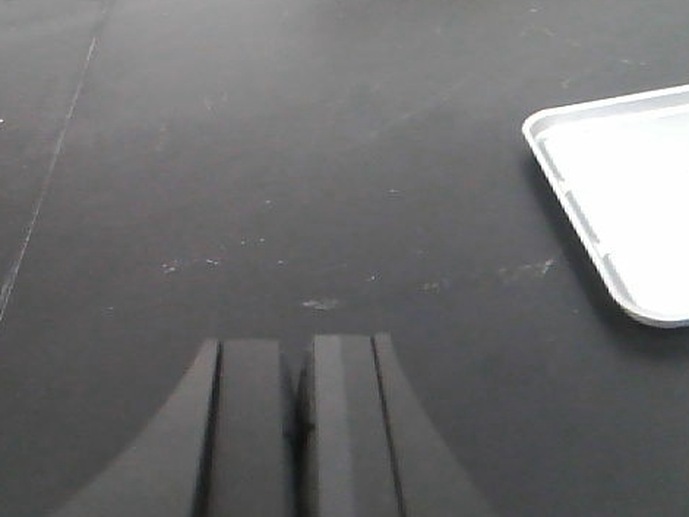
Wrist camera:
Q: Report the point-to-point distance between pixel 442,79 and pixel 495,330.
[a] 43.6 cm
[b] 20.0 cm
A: [b]
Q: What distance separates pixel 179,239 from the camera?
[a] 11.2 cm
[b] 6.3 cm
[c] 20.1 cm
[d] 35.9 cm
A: [d]
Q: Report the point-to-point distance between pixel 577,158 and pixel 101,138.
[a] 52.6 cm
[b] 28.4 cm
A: [b]
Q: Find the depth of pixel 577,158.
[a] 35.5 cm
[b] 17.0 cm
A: [a]
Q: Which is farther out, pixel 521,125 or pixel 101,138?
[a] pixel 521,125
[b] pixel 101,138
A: [b]
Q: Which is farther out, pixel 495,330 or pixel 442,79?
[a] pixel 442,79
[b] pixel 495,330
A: [a]
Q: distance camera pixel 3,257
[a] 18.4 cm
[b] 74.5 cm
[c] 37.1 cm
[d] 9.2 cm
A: [c]
